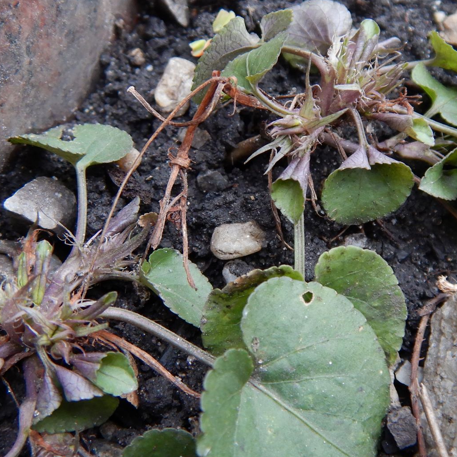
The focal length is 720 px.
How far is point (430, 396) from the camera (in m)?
0.119
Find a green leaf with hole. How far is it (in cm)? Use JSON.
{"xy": [296, 423], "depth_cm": 10.8}
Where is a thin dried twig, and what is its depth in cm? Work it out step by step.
Position in the image: (184, 164)
Opposite edges: (190, 284), (213, 76)
Size in pixels = sqrt((213 - 190)**2 + (284 - 76)**2) = 209 px
Physical size ~ 3.6 cm
Depth = focal length * physical size / size in pixels = 720 * 3.6 / 209 = 12.4 cm
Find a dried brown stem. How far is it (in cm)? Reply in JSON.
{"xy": [415, 396], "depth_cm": 11.9}
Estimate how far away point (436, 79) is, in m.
0.141
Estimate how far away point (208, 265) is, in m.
0.128
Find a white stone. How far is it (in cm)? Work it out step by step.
Position in the image: (44, 203)
Opposite edges: (7, 198), (74, 208)
Size in pixels = sqrt((74 - 7)**2 + (208 - 198)**2) = 68 px
Physical size ~ 1.2 cm
Depth = focal length * physical size / size in pixels = 720 * 1.2 / 68 = 12.7 cm
